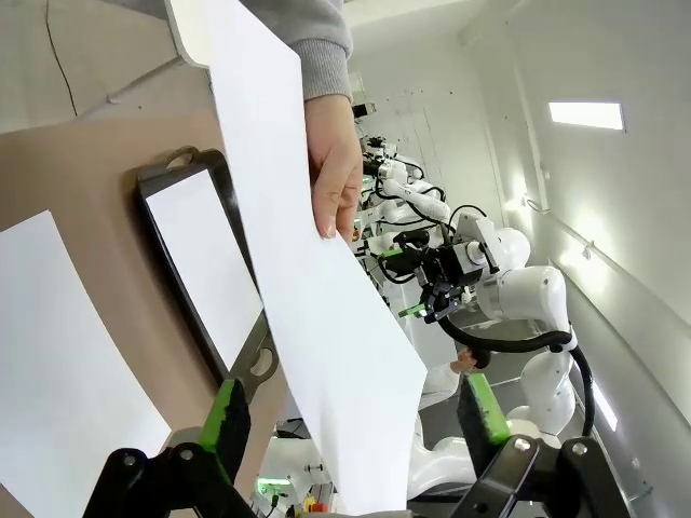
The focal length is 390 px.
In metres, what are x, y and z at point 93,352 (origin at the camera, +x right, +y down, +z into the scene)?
(-0.264, 0.093, 0.345)

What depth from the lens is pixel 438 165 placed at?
482.9 centimetres

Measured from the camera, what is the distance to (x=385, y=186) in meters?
2.280

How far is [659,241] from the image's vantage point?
213.6 cm

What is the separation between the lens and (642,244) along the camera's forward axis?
234.4cm

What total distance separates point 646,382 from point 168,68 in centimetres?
434.7

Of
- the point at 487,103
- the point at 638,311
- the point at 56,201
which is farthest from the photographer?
the point at 487,103

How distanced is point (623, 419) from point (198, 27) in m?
4.186

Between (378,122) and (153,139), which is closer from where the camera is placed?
(153,139)

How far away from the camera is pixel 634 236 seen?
2440mm

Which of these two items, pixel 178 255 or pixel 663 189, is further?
pixel 663 189

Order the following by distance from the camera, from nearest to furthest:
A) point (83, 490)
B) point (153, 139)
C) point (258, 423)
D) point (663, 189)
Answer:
point (83, 490) < point (153, 139) < point (258, 423) < point (663, 189)

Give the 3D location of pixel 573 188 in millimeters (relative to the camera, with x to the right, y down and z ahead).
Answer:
(2164, -711, 3194)

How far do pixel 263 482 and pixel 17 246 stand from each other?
0.746m

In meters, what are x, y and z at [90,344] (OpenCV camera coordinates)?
(-0.266, 0.085, 0.342)

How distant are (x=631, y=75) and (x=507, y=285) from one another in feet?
8.022

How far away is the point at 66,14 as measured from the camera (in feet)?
4.029

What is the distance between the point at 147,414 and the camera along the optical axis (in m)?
0.396

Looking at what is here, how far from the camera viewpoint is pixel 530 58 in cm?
314.7

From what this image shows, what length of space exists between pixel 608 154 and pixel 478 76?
246.6cm

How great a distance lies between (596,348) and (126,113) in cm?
430.3

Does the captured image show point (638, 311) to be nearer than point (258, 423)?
No

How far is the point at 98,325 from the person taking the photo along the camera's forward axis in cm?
36.2
